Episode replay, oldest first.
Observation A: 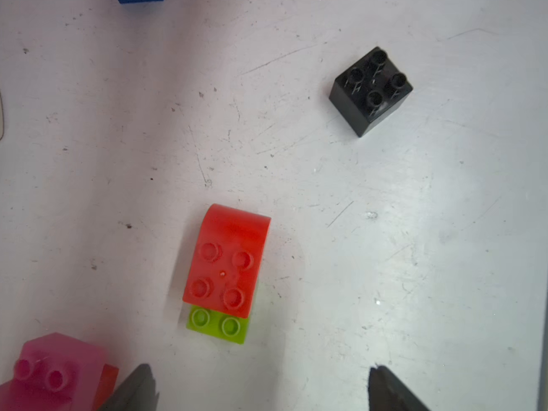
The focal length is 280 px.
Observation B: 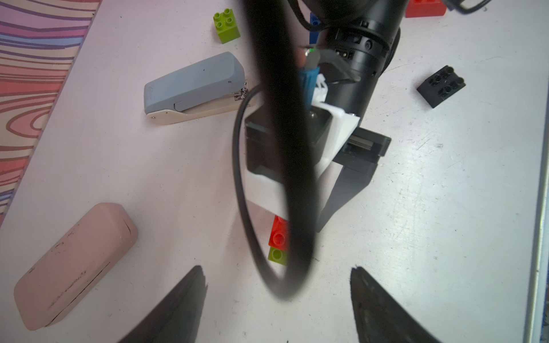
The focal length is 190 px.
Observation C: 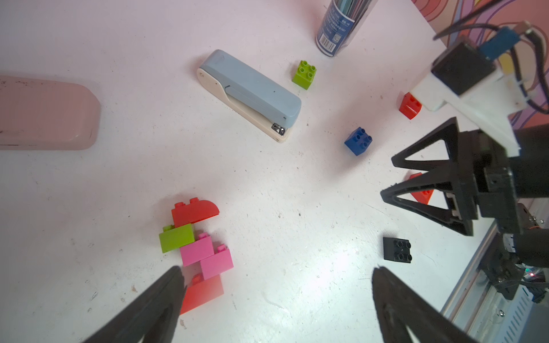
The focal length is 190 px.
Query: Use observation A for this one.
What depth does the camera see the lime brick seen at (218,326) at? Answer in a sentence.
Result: The distance from the camera to the lime brick seen at (218,326) is 144 millimetres.
